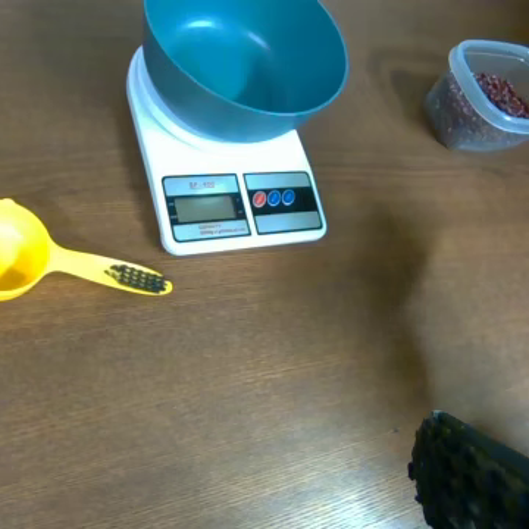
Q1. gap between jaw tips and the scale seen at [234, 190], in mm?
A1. 318 mm

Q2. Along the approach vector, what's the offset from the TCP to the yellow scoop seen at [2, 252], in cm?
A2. 22.6 cm

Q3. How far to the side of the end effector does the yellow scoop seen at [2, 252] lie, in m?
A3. left 0.135 m

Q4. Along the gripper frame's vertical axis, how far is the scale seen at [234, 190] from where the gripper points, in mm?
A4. down 47 mm

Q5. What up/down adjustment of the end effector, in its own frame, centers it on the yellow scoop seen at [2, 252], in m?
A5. down 0.063 m

